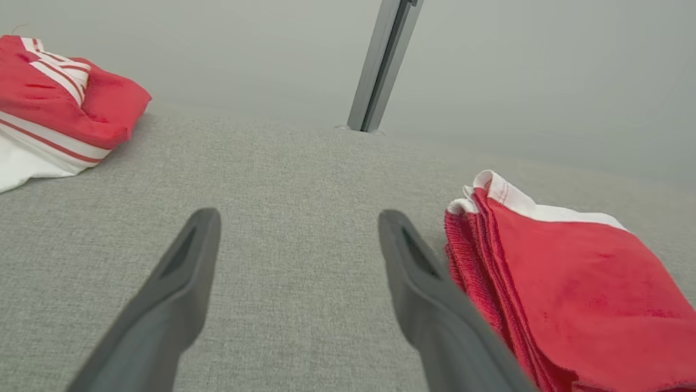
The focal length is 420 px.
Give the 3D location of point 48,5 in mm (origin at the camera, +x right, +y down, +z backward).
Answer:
(-463, -297, -591)

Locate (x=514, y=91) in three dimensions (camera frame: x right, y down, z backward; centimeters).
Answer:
(30.5, -19.2, -78.3)

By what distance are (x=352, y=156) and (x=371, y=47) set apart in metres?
0.364

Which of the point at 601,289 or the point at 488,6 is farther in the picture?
the point at 488,6

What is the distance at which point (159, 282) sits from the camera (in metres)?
0.075

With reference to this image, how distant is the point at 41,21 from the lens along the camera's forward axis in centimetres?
60.2

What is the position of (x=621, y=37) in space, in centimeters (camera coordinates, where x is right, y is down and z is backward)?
(47.5, -27.6, -74.4)

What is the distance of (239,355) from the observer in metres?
0.208

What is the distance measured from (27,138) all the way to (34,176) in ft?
0.091

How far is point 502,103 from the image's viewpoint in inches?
31.30

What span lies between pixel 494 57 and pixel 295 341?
2.205 feet

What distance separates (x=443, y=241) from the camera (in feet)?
1.047

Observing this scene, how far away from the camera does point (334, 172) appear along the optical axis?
1.222ft

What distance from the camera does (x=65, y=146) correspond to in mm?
274

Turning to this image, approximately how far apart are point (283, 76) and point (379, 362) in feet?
1.908

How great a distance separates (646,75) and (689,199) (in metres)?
0.344

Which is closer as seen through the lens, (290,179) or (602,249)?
(602,249)

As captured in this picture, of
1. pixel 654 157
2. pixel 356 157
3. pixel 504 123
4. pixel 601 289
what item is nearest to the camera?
pixel 601 289

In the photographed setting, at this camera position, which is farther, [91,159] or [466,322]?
[91,159]

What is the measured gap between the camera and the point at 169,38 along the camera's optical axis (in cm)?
64.5

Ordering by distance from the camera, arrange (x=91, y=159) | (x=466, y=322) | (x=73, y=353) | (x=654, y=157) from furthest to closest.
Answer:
(x=654, y=157)
(x=91, y=159)
(x=73, y=353)
(x=466, y=322)

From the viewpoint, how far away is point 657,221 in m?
0.458
